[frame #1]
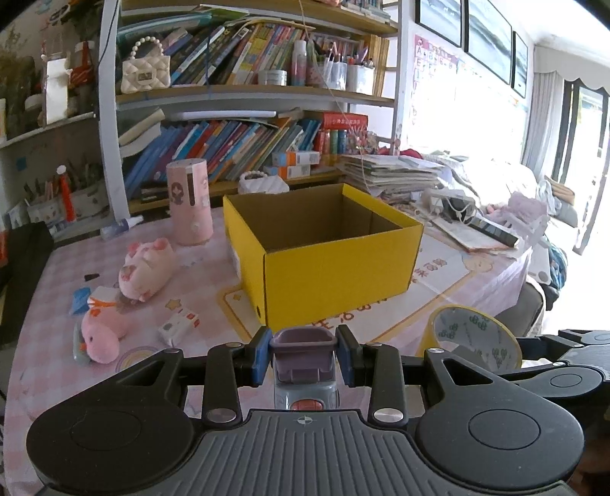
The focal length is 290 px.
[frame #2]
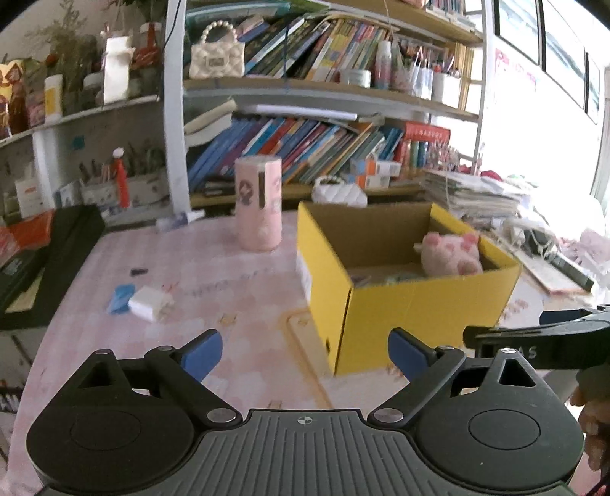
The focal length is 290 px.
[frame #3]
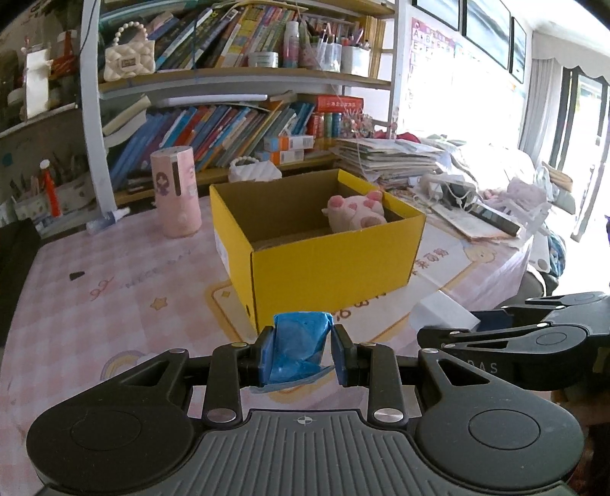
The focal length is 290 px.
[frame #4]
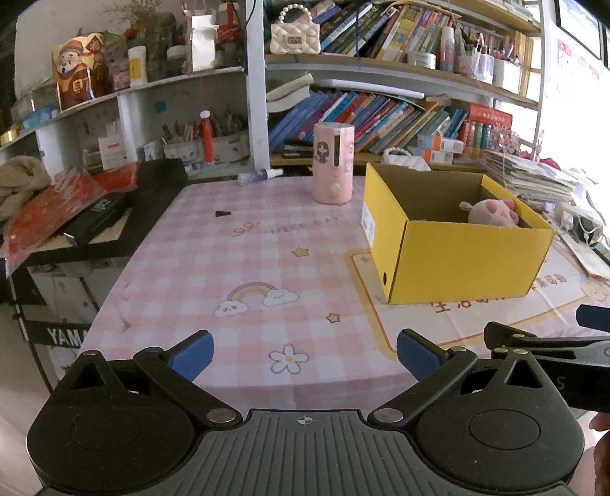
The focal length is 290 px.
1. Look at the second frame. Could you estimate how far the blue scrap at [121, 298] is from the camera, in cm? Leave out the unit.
35.2
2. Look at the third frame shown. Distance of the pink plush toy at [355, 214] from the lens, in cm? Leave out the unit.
39.3
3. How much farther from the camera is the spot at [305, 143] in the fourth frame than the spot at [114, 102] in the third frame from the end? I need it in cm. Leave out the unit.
34.0
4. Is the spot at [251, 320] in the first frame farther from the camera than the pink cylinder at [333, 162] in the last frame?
no
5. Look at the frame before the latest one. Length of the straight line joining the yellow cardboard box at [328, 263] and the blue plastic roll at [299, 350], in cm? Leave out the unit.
18.8
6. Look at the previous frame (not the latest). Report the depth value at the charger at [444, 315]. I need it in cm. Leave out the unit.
20.9
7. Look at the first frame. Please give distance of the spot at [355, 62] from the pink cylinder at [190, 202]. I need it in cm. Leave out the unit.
71.0
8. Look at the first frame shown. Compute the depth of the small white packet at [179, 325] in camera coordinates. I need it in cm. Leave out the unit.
34.2
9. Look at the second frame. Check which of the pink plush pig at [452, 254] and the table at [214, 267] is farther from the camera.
table
